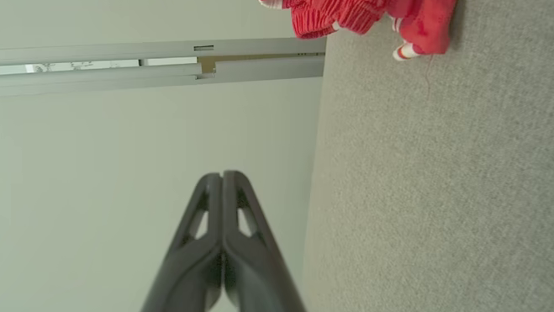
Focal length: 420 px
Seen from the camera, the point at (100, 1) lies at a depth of 63.8 centimeters.
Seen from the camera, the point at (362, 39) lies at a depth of 33.7 centimeters.
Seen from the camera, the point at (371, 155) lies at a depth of 33.1 centimeters.
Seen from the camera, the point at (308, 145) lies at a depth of 85.6 centimeters.
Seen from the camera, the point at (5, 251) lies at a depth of 83.4 centimeters.
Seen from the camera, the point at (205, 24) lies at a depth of 69.6 centimeters.
